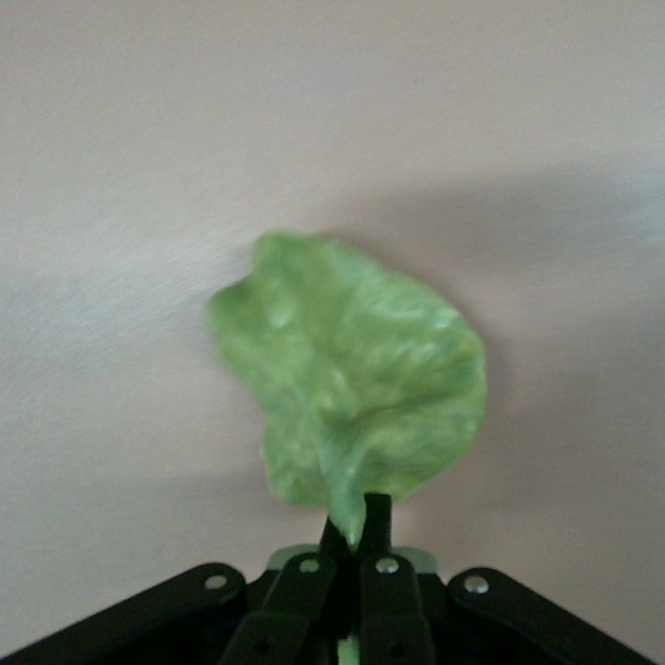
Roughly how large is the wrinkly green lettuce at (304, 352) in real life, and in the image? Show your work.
Actual span: about 7.4 cm
Edge pixels: (226, 288), (445, 466)
Span in pixels = sqrt((445 - 226)^2 + (466 - 288)^2) = 282 px
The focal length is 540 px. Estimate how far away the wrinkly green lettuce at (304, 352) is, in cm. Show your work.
Depth = focal length * actual span / span in pixels = 540 * 7.4 / 282 = 14.2 cm
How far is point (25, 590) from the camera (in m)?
0.183
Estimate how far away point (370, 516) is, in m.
0.143
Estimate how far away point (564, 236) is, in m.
0.171
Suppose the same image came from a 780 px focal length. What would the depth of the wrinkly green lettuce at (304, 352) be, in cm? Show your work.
Depth = focal length * actual span / span in pixels = 780 * 7.4 / 282 = 20.5 cm
